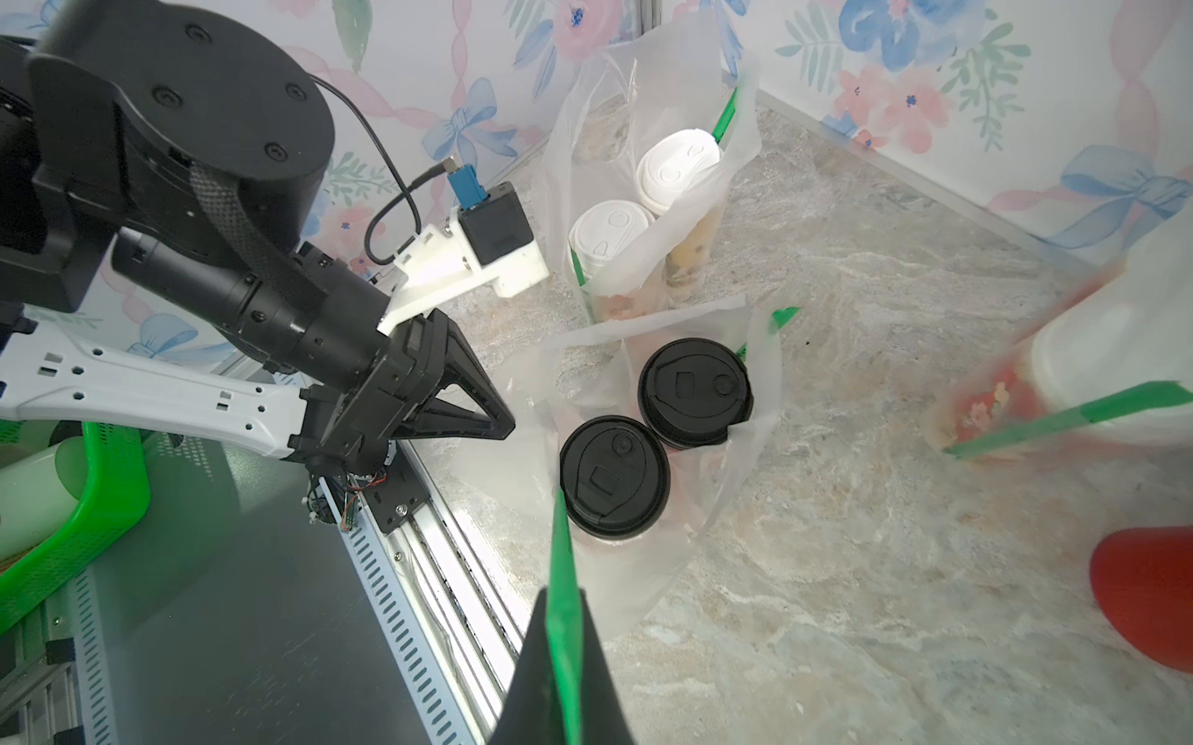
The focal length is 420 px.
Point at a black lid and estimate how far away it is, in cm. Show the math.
Position in the image: (615, 472)
Edge pixels: (560, 477), (669, 477)
Span in the image = 669 - 560 = 109 px
Real span ≈ 8.4 cm
Distance from the camera = focal length · real span / span in the image = 420 · 8.4 / 109 = 32.4 cm
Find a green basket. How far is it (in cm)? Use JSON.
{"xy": [114, 503], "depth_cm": 55.0}
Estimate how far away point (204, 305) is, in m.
0.185
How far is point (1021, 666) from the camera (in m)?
0.360
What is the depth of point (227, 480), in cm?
59.9
